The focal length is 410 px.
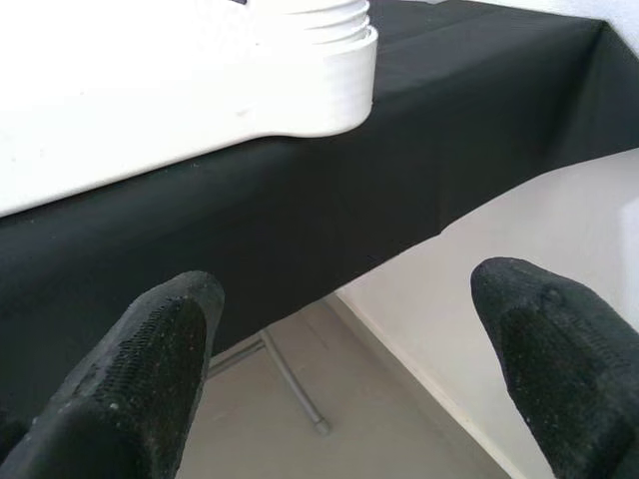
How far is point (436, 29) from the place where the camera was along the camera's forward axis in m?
0.34

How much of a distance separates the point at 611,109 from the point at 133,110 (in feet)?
1.16

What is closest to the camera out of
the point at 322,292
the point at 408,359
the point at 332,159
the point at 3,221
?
the point at 3,221

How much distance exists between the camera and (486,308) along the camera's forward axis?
0.298 ft

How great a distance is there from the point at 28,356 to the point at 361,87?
0.20 m

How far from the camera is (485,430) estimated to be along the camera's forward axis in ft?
2.35

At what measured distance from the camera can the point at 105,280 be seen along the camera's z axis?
0.19m

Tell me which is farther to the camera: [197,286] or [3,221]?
[3,221]

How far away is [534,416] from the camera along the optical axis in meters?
0.07

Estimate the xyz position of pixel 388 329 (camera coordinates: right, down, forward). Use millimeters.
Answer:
(132, 183, 815)

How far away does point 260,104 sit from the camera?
194 millimetres

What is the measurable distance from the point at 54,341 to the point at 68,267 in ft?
0.13

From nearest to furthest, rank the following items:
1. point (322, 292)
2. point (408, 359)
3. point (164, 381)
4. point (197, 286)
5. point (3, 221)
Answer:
1. point (164, 381)
2. point (197, 286)
3. point (3, 221)
4. point (322, 292)
5. point (408, 359)

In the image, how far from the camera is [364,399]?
2.831ft

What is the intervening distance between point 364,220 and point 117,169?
147mm

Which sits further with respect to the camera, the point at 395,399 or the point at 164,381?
the point at 395,399

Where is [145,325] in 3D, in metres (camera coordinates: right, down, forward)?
(-0.030, 0.015, 0.069)

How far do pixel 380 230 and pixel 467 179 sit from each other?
0.09 metres

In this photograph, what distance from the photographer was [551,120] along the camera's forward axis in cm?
33.2

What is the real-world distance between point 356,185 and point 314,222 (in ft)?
0.11

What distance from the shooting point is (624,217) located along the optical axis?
360mm

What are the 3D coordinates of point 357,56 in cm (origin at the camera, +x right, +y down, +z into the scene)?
(1.6, -8.5, 18.9)

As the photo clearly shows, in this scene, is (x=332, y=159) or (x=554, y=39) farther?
(x=554, y=39)
